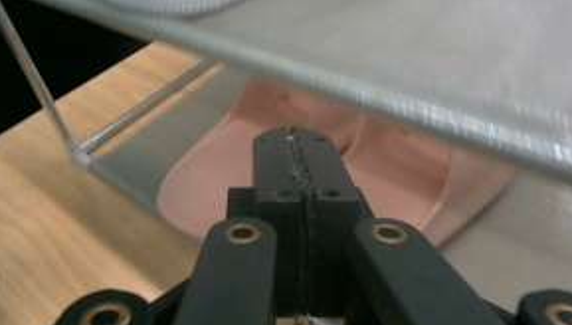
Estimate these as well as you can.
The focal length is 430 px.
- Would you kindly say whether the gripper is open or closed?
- The gripper is closed.
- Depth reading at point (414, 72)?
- 14 centimeters
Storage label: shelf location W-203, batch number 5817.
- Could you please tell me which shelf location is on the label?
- Shelf location W-203
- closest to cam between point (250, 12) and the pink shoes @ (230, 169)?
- point (250, 12)
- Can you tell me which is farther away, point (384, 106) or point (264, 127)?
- point (264, 127)
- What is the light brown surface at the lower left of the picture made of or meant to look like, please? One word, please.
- Wood
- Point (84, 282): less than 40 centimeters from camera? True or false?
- true
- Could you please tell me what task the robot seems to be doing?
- It seems to be handling footwear on a rack, either picking it up or putting it away.
